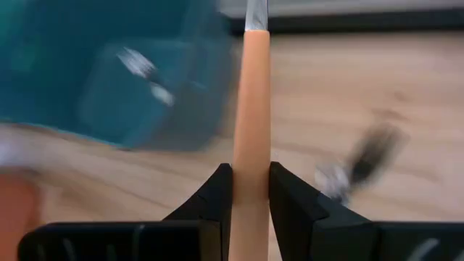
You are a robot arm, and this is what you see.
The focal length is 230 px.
Cam-frame fingertip up/down to face the pale tan fork handle = up
